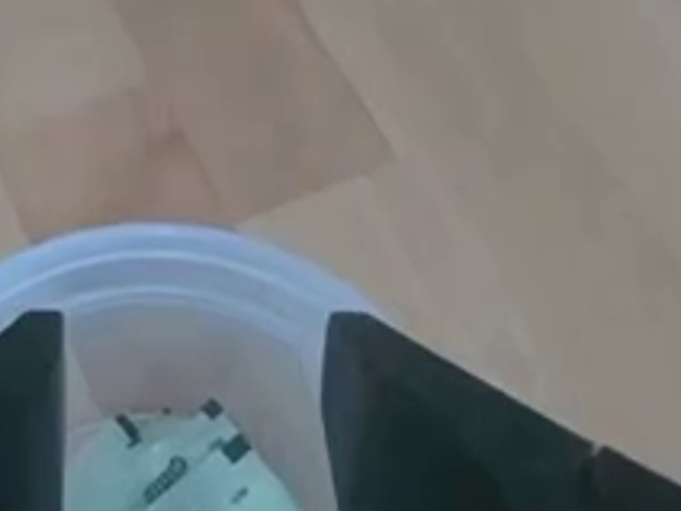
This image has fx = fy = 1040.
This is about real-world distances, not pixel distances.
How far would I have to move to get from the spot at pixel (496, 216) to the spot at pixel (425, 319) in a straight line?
Looks like 3.4 centimeters.
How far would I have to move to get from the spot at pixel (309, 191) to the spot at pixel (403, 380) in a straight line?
Looks like 17.5 centimeters.
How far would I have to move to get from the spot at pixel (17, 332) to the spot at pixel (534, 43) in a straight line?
Looks like 22.7 centimeters.
